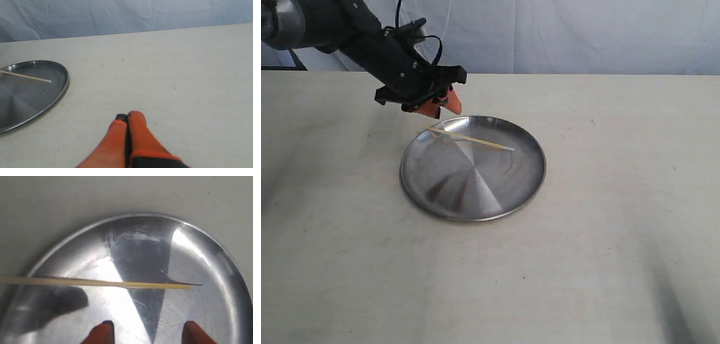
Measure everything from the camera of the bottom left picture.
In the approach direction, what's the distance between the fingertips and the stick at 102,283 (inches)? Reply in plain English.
It's 3.0 in.
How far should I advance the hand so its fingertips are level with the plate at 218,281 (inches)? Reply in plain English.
5.1 in forward.
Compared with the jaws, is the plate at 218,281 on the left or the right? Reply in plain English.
Right, as far as I can tell.
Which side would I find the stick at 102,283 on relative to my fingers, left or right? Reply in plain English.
From what I can see, left.
